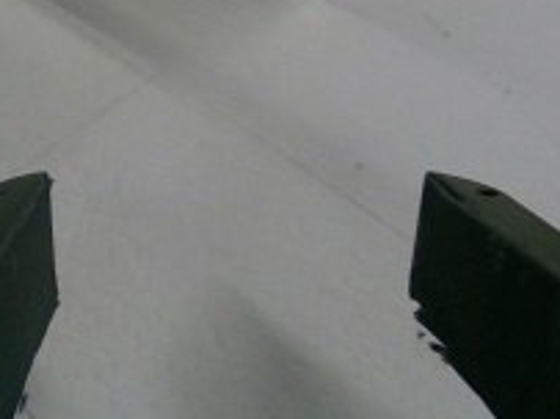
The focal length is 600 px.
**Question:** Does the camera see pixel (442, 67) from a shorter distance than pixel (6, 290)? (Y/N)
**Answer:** N.

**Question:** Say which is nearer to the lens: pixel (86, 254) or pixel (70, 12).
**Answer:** Of pixel (86, 254) and pixel (70, 12), the shallower in depth is pixel (86, 254).

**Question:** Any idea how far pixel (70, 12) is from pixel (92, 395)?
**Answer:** Taking depth into account, pixel (70, 12) and pixel (92, 395) are 0.132 meters apart.

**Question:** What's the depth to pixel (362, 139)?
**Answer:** Pixel (362, 139) sits 0.180 meters from the camera.

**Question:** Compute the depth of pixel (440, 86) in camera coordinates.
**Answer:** From the viewpoint of this photo, pixel (440, 86) is 0.199 meters away.

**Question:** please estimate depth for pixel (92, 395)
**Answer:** The depth of pixel (92, 395) is 0.124 meters.

